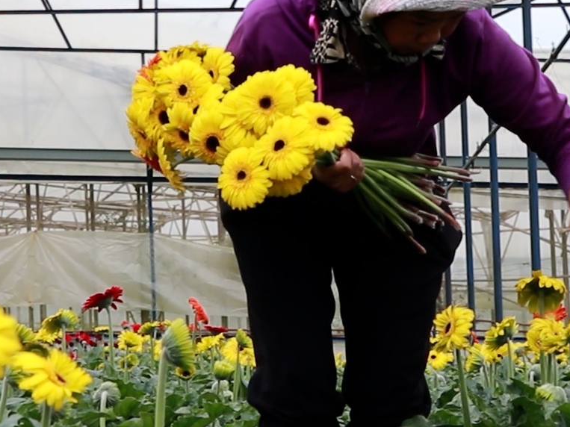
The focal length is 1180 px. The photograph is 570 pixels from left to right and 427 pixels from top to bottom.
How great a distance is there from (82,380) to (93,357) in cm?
383

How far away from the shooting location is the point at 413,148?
2013 millimetres

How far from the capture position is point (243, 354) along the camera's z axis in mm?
3644

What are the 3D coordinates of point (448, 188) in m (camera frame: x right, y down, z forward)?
(0.32, -0.05, 2.35)

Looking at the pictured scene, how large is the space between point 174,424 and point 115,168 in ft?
38.9

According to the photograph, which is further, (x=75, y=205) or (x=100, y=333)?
(x=75, y=205)

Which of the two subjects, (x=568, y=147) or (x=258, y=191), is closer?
(x=258, y=191)

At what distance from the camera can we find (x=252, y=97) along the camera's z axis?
165cm

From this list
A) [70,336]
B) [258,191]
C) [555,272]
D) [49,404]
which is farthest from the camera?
[555,272]

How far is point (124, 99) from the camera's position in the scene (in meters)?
13.5

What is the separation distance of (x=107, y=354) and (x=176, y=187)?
282 centimetres

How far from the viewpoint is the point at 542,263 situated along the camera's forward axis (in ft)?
46.4

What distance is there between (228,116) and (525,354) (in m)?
3.21

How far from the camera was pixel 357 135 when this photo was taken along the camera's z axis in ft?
6.38

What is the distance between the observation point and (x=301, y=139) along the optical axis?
154cm

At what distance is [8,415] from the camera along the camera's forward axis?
2.08 m

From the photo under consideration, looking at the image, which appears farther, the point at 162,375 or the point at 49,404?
the point at 162,375

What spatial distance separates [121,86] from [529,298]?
11.5m

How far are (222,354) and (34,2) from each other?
29.9 ft

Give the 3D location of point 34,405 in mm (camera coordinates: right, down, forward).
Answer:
(-486, 374, 2270)

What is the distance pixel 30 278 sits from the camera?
13569mm

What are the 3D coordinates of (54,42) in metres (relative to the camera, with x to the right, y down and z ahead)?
(-2.67, -1.98, 13.39)

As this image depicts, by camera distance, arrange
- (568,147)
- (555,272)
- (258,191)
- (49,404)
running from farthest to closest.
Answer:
(555,272), (568,147), (258,191), (49,404)
